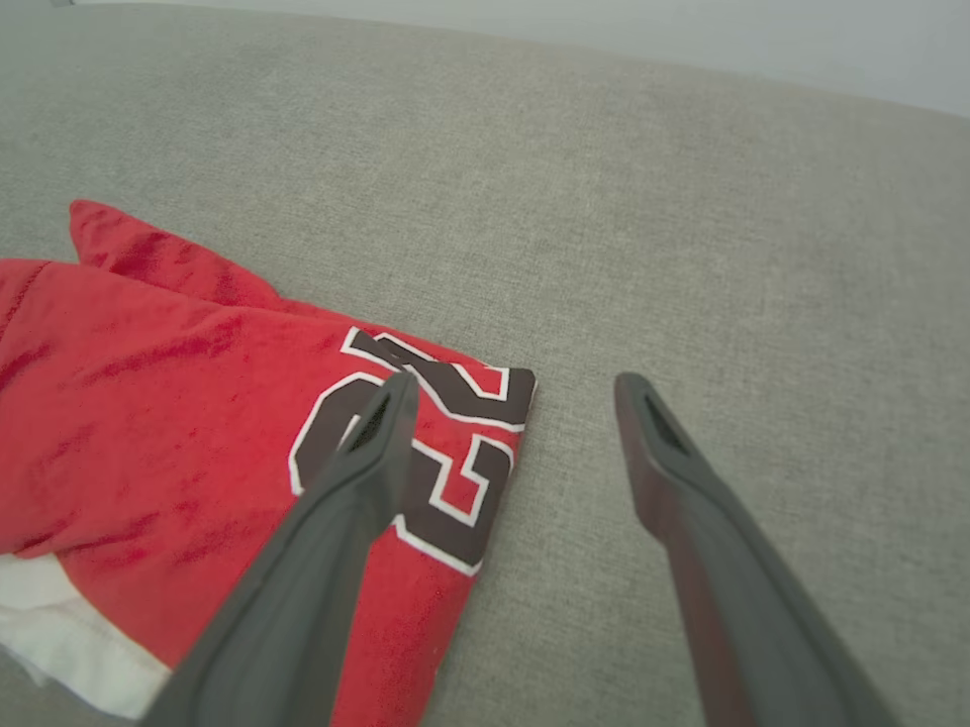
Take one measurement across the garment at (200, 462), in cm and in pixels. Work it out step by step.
Physical size: about 13.9 cm
Opposite edges: (131, 641), (269, 287)
Size in the image = sqrt((269 - 131)^2 + (641 - 287)^2) = 380 px
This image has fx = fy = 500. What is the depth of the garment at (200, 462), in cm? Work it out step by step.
Distance from the camera = focal length * physical size / size in the image = 500 * 13.9 / 380 = 18.3 cm
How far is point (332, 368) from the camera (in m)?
0.177
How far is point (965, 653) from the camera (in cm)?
15.8
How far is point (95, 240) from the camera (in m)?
0.203
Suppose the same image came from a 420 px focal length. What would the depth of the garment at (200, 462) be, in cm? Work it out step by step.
Distance from the camera = focal length * physical size / size in the image = 420 * 13.9 / 380 = 15.4 cm
